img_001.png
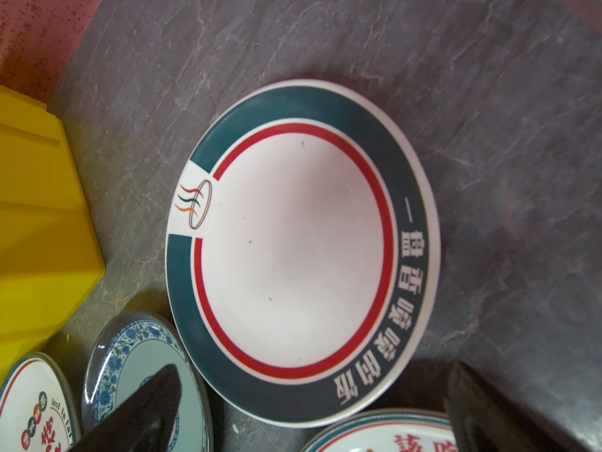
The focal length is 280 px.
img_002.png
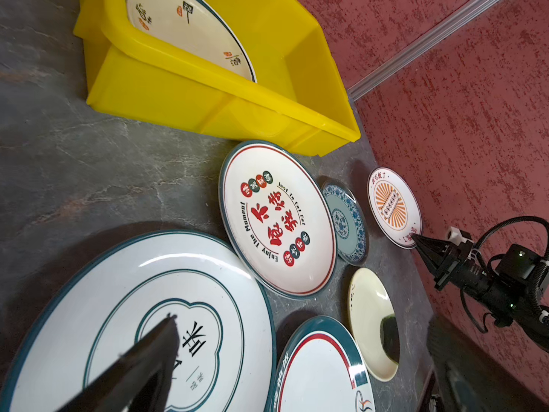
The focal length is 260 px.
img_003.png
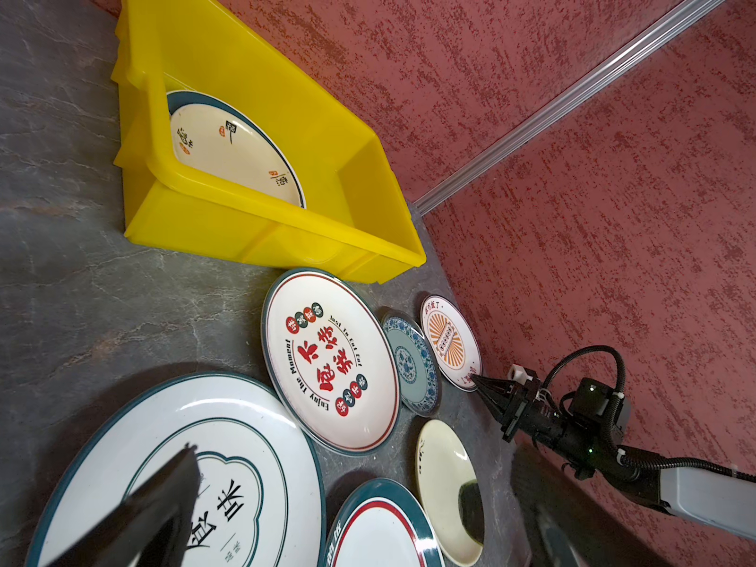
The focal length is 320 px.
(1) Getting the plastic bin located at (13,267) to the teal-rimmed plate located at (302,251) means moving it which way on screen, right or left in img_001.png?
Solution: right
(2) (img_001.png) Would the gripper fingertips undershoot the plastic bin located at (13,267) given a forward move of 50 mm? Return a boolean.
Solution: true
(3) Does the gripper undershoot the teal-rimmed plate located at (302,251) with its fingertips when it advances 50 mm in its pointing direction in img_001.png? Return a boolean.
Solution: true
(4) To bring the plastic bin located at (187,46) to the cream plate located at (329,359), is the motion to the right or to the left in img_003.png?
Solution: right
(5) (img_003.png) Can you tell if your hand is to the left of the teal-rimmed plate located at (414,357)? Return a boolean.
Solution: true
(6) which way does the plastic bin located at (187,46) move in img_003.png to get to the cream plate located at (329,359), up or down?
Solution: down
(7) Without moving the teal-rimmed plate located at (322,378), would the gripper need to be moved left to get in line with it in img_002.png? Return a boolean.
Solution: false
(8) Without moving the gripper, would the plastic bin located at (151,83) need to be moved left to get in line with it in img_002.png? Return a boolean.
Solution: false
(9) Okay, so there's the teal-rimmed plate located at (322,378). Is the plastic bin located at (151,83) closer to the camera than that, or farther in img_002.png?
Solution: closer
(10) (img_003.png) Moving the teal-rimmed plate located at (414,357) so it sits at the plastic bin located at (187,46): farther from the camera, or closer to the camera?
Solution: closer
